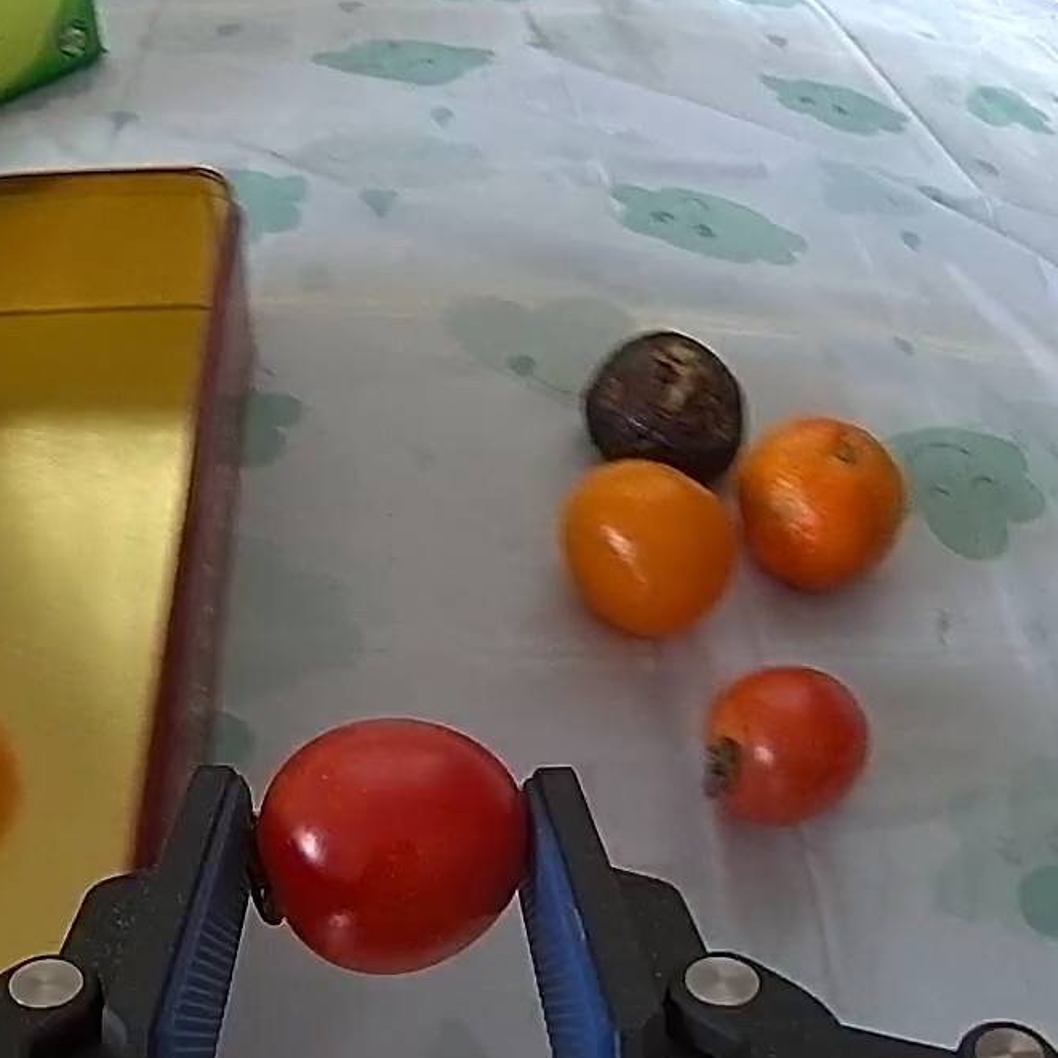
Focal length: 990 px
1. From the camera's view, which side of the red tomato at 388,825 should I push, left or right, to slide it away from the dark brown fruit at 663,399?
right
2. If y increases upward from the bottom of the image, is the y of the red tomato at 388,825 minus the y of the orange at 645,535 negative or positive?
negative
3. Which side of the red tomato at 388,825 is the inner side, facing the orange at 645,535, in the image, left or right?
right
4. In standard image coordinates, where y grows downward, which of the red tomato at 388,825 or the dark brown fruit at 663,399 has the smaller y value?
the dark brown fruit
